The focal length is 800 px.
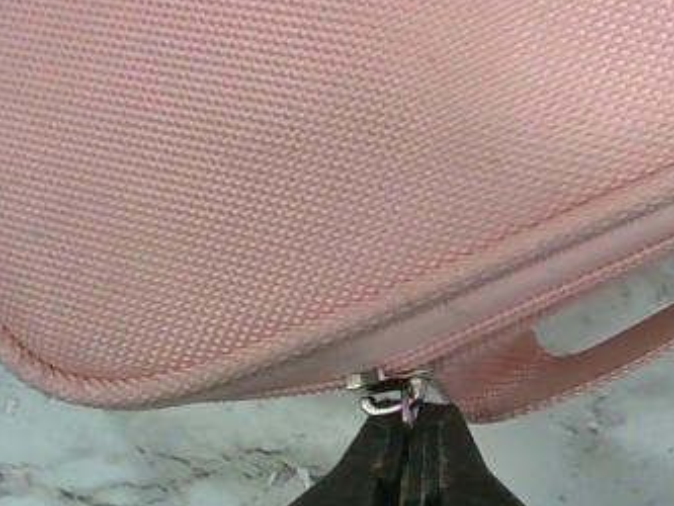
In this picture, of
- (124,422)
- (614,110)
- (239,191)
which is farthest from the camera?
(124,422)

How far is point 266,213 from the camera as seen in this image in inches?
4.91

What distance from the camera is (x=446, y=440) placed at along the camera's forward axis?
4.58 inches

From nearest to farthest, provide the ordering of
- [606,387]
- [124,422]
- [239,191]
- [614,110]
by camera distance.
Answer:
1. [614,110]
2. [239,191]
3. [606,387]
4. [124,422]

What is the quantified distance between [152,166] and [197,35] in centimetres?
2.1

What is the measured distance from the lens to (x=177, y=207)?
13.0 centimetres

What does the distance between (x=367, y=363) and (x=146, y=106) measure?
53mm

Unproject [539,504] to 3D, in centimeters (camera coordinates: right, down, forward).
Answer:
(5.5, 6.8, 20.6)

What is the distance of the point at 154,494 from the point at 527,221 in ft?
0.564

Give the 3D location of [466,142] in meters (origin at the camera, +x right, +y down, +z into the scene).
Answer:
(0.018, -0.016, 0.113)

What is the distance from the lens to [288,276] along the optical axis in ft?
0.404

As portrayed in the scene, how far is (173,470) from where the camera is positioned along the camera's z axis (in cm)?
23.9

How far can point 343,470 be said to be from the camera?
0.345 feet

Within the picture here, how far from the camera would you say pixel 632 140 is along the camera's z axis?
0.344ft

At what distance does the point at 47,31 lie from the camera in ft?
0.458

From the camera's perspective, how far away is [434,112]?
11.5 cm

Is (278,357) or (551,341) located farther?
(551,341)

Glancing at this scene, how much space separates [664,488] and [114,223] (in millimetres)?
152

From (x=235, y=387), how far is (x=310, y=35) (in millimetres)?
56

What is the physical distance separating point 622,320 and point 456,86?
0.108 meters

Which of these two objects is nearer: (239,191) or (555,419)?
(239,191)

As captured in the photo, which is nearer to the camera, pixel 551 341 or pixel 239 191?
pixel 239 191

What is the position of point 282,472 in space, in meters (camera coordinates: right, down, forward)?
(-0.015, 0.063, 0.229)
